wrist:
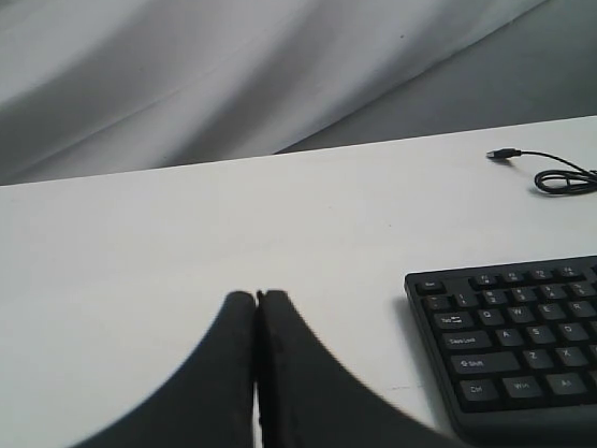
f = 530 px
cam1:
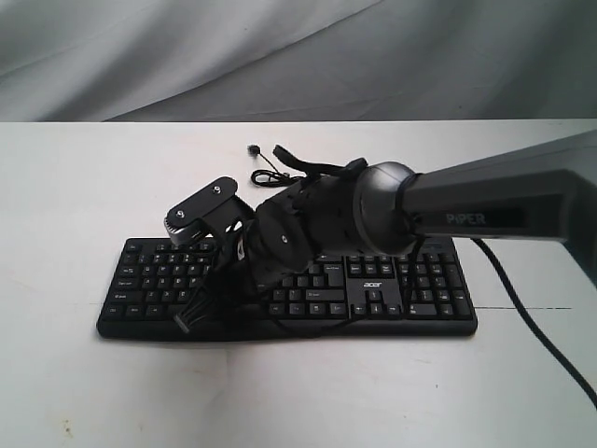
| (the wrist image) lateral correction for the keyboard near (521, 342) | right |
